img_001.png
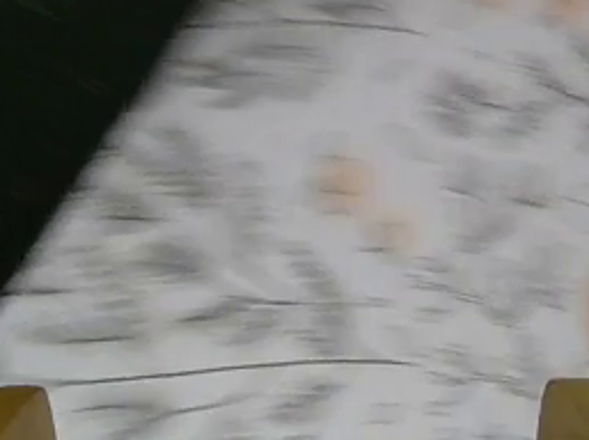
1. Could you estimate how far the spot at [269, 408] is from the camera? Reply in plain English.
Approximately 20 centimetres.
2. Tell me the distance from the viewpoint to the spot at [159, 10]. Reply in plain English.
Close to 19 centimetres.
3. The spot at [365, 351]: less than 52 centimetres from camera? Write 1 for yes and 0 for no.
1
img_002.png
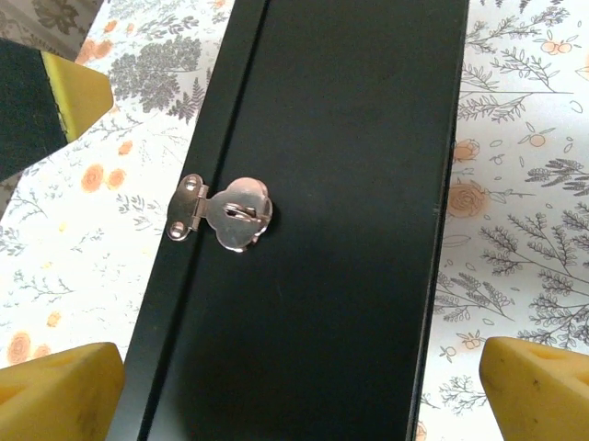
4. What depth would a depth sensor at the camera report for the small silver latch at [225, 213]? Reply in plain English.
11 centimetres, roughly.
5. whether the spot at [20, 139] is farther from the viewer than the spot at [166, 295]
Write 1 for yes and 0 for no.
1
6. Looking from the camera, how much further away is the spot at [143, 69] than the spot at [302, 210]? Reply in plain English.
Roughly 34 centimetres farther from the camera.
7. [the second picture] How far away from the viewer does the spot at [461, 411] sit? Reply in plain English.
Around 22 centimetres.
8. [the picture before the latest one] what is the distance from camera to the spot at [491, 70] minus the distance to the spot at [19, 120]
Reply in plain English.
It's 6 centimetres deeper.
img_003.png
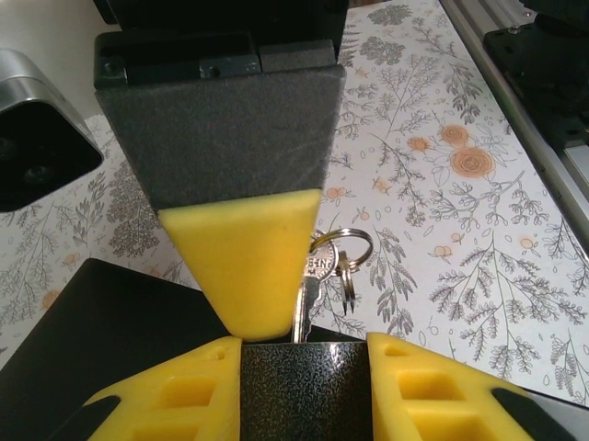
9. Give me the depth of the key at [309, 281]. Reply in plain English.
Close to 10 centimetres.
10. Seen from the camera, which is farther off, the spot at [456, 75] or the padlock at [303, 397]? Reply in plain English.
The spot at [456, 75] sits farther back.
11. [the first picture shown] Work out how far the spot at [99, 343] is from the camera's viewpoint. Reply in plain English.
About 18 centimetres.
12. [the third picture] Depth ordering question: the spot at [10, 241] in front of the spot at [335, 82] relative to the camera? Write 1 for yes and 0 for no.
0
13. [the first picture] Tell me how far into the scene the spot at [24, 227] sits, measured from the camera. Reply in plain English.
Roughly 18 centimetres from the viewpoint.
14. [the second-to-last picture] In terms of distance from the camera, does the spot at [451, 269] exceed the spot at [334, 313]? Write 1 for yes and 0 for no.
1
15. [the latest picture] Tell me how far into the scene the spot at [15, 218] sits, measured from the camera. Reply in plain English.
The depth is 42 centimetres.
